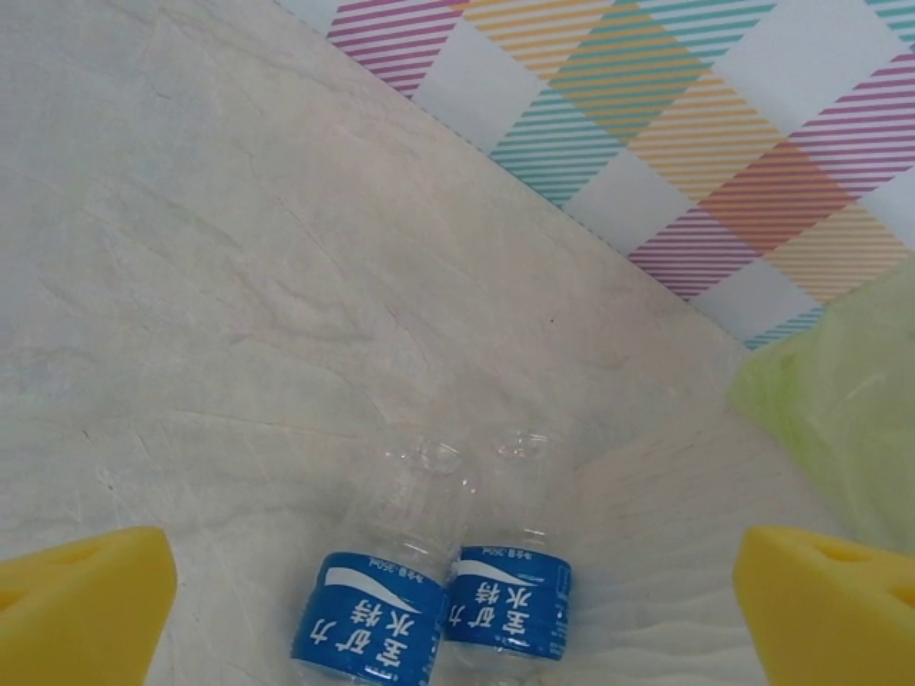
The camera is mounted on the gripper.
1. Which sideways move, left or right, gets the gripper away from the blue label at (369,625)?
right
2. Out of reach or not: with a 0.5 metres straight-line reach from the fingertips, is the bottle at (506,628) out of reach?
no
